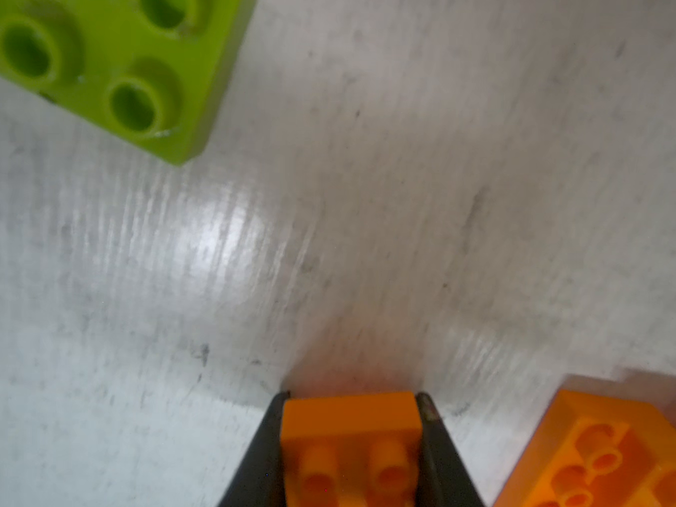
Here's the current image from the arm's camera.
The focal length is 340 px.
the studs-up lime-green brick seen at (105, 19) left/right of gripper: left
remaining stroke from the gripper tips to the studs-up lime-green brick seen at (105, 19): 0.6 cm
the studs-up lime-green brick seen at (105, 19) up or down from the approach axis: up
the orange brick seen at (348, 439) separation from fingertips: 2.1 cm
